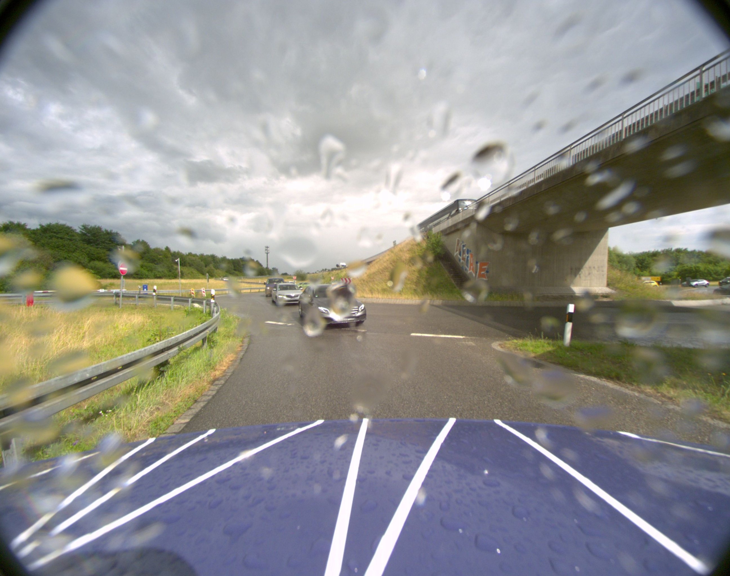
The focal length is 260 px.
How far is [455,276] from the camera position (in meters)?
21.5

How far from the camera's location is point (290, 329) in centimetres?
941

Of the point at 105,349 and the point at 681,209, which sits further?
the point at 681,209

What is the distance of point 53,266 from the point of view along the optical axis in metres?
36.1

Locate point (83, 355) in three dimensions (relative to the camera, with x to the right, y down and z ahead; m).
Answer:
(-7.21, 1.64, 6.54)

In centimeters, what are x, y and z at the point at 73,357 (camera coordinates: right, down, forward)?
(-692, 158, 605)

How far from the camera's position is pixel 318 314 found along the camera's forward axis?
858cm

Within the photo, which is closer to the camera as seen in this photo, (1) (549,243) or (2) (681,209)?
(2) (681,209)

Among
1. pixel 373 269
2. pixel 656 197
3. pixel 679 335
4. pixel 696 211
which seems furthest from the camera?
pixel 373 269

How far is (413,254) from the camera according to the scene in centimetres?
2538

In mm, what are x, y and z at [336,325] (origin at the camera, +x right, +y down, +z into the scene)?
(-1003, 1136, 8456)

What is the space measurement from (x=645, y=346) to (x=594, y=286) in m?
18.8

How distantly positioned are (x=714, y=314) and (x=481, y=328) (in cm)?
1186

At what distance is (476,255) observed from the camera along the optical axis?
66.5 feet

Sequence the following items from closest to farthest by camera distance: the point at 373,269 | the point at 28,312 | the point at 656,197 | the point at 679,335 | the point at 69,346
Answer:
the point at 69,346 → the point at 679,335 → the point at 656,197 → the point at 28,312 → the point at 373,269

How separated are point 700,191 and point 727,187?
2.37 ft

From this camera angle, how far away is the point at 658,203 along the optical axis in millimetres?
12402

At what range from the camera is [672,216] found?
15467 mm

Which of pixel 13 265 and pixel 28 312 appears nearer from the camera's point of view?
pixel 28 312

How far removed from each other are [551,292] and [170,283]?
75.5 m

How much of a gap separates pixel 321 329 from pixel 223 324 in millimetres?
3731

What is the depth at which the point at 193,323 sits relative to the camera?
36.3ft

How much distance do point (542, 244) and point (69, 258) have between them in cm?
10882
